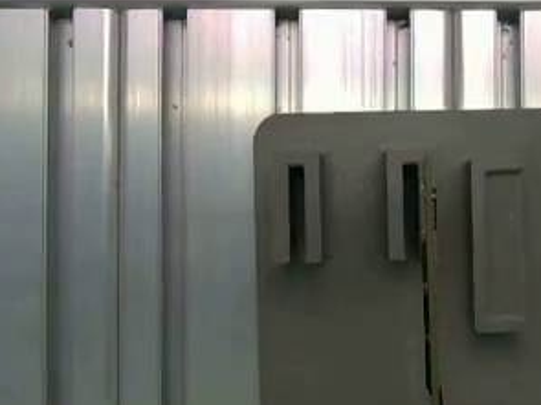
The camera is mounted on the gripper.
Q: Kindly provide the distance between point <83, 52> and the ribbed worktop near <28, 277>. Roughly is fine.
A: 0.08 m
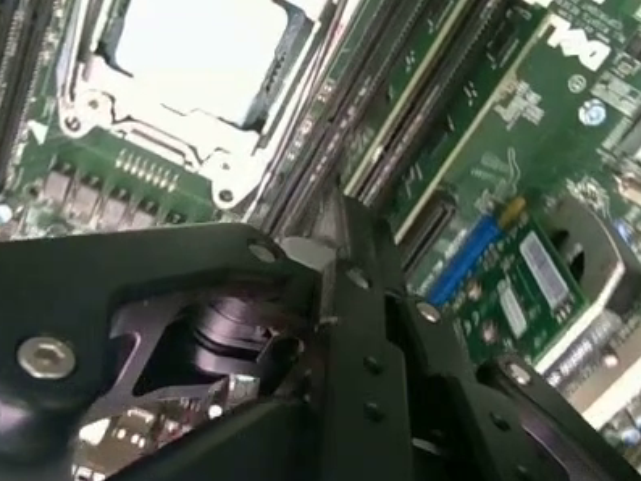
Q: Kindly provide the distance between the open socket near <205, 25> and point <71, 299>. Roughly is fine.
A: 0.13 m
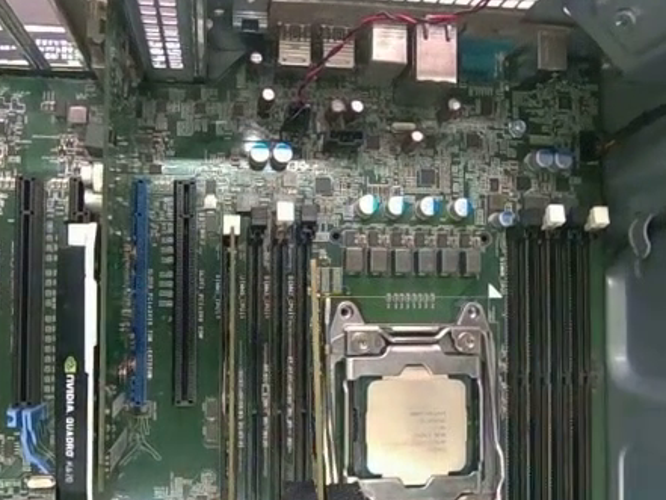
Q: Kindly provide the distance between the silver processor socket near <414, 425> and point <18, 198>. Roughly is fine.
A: 0.18 m
